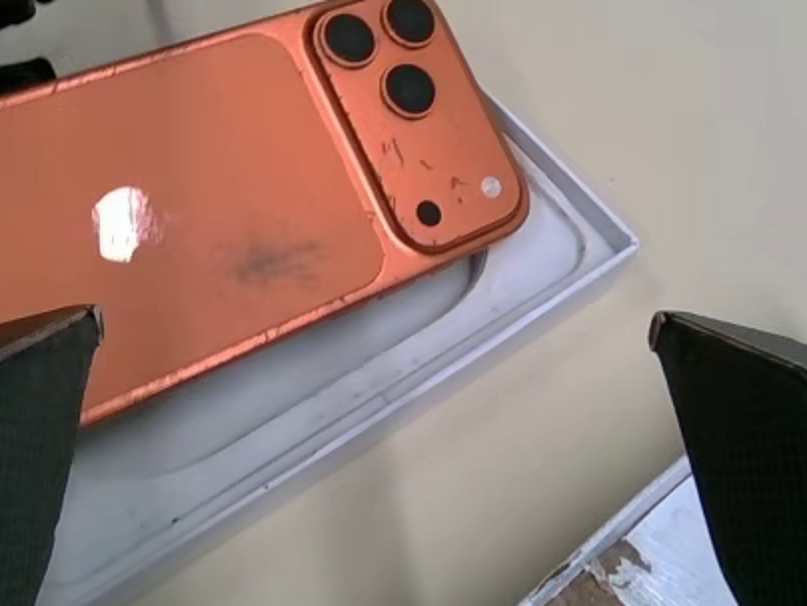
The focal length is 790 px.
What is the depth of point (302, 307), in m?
0.18
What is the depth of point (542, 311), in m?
0.21
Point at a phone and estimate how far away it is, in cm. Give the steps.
Position in the image: (226, 187)
Edges: (106, 68), (235, 356)
Size in the image = sqrt((235 - 106)^2 + (356 - 68)^2) = 316 px
Actual size: about 7.2 cm
Depth = focal length * actual size / size in the image = 790 * 7.2 / 316 = 18.0 cm
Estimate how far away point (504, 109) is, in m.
0.24
